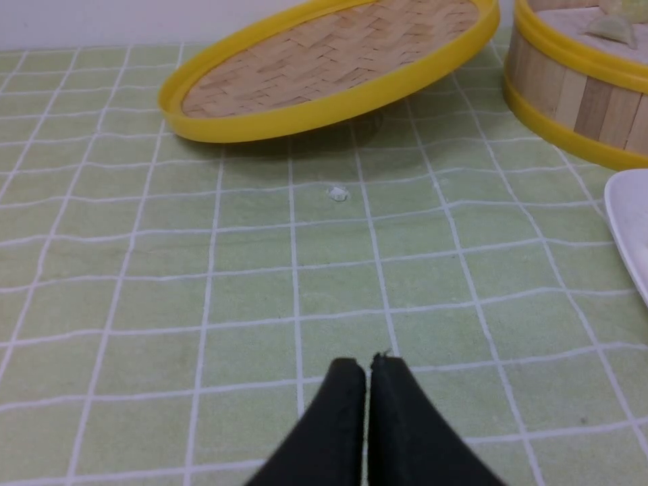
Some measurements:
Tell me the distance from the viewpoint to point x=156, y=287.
33.7 cm.
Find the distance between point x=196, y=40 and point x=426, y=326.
40.4 cm.
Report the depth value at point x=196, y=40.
58.7 cm.
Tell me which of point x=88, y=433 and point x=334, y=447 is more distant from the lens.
Point x=88, y=433.
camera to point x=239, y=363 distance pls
29.5 cm.
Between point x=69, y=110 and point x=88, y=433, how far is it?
30.7 cm.
